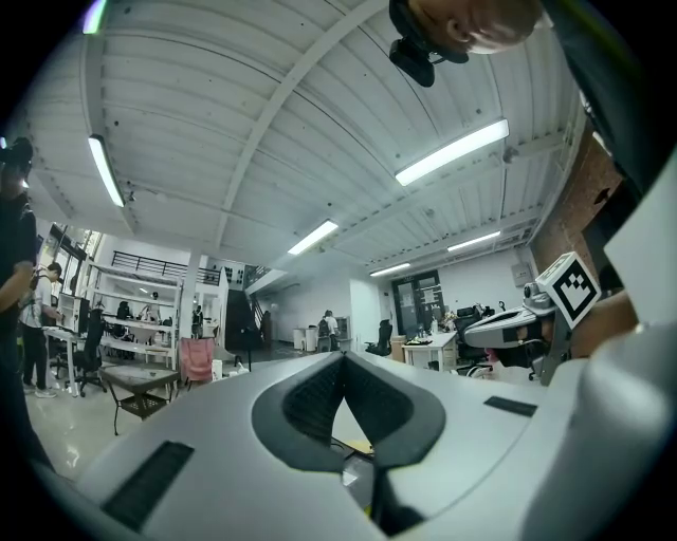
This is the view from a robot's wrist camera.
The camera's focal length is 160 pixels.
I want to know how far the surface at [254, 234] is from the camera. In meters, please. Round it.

Somewhere near 2.9 m.

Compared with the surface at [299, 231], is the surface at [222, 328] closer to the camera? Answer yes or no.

no

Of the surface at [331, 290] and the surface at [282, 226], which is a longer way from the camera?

Farther: the surface at [331, 290]

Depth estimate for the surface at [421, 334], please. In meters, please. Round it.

Roughly 2.7 m from the viewpoint.

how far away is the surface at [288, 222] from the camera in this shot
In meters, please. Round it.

It's 2.7 m away.

